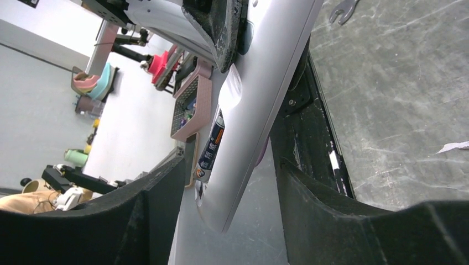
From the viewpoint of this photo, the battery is five inches away.
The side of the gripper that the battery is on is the left.
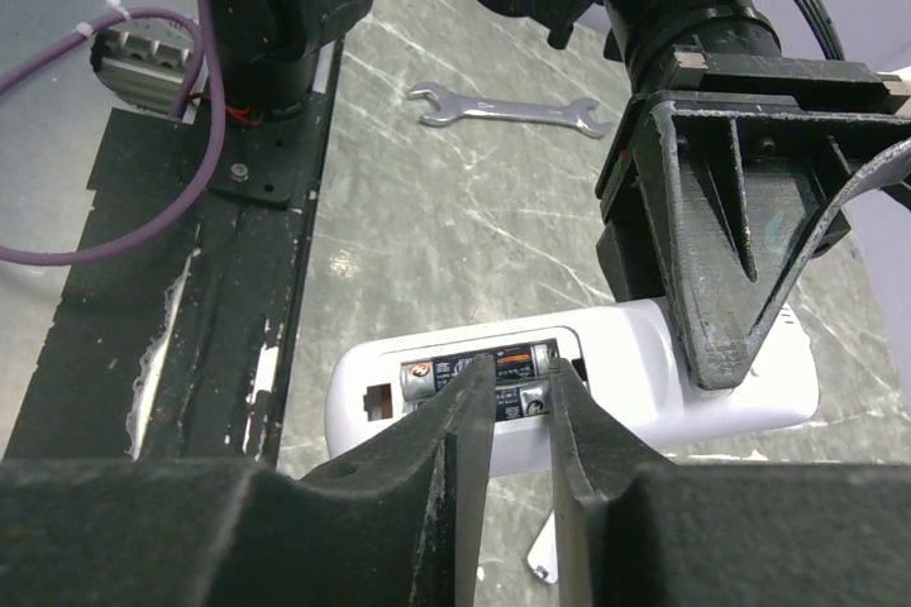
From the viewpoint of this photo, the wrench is twenty inches away.
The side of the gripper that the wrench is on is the left.
